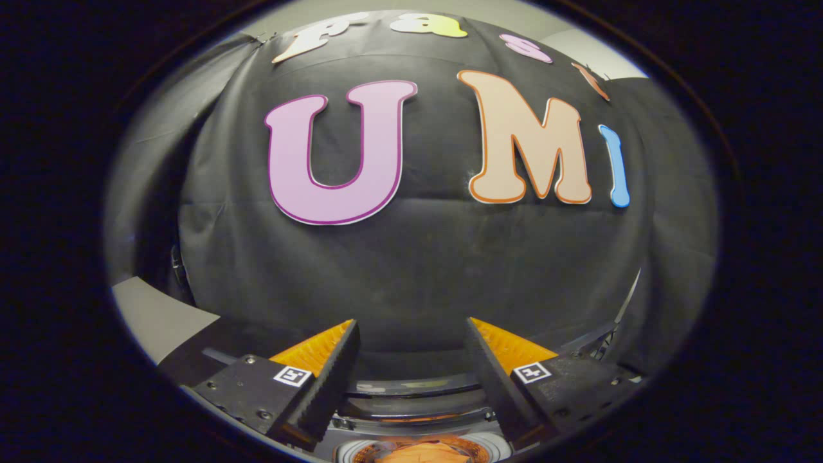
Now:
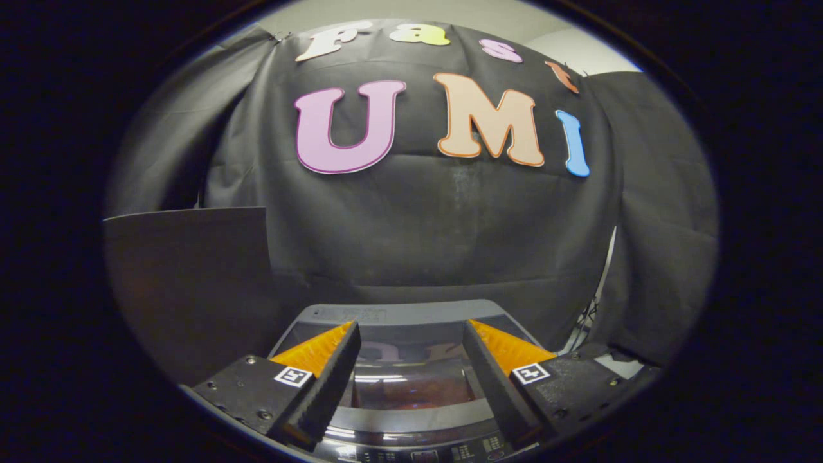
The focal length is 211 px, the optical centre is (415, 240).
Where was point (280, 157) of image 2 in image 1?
[252, 195]
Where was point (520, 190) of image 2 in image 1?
[564, 237]
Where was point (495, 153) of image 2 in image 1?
[542, 192]
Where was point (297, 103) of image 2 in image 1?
[268, 118]
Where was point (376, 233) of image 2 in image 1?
[382, 302]
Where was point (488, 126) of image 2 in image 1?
[533, 152]
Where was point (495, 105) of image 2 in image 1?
[540, 120]
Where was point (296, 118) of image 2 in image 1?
[268, 140]
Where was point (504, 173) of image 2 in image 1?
[548, 216]
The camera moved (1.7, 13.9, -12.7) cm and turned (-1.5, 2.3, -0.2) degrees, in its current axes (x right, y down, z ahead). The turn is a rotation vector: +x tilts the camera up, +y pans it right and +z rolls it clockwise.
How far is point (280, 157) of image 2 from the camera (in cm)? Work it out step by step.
In image 1: (252, 195)
Lens distortion: too large to triangulate
Estimated depth ~ 42.9 cm
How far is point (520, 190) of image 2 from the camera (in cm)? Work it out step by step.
In image 1: (564, 237)
Lens distortion: too large to triangulate
Estimated depth ~ 50.2 cm
